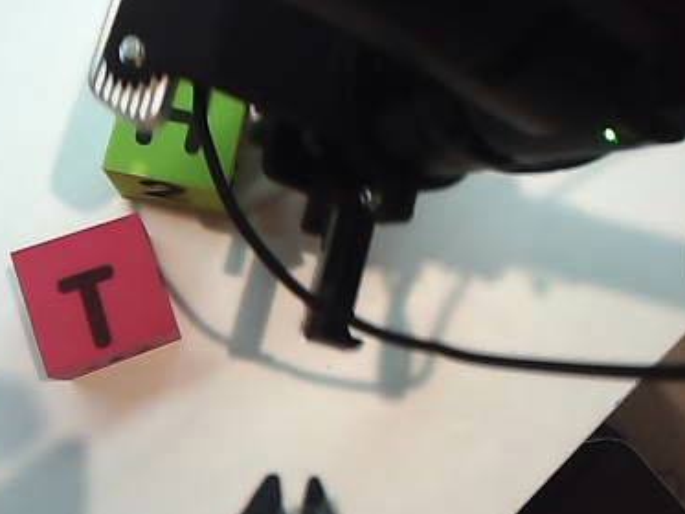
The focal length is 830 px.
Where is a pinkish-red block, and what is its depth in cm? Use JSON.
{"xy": [92, 285], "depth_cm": 32.8}
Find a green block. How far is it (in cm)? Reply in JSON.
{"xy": [166, 169], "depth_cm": 34.5}
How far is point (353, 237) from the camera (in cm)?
27.6
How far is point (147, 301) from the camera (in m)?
0.33
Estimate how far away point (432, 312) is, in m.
0.40
